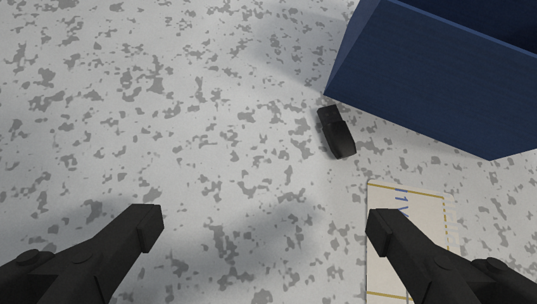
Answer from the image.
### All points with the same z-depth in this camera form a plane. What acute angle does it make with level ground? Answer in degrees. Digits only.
19

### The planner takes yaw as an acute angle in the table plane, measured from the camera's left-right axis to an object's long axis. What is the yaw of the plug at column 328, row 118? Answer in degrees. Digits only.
72

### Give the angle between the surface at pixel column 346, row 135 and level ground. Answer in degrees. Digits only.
2

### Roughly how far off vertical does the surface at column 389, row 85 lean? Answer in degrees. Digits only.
0

